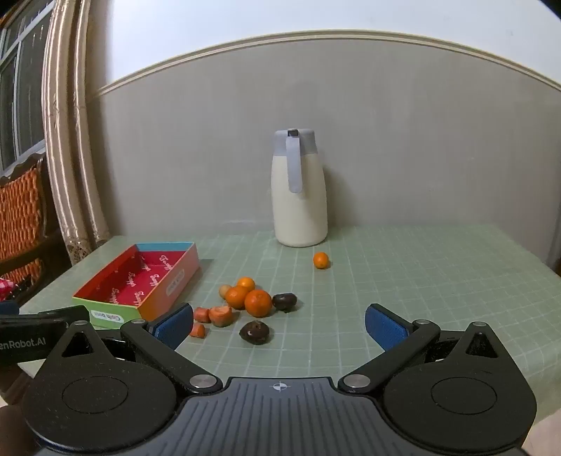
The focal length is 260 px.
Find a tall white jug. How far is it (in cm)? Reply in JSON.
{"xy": [297, 173], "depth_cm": 49.6}
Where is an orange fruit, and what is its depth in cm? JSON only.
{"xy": [258, 303], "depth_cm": 37.5}
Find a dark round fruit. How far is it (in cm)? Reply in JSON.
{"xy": [254, 333], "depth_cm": 32.9}
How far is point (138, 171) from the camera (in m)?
0.753
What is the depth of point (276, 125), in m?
0.648
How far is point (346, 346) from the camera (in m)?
0.313
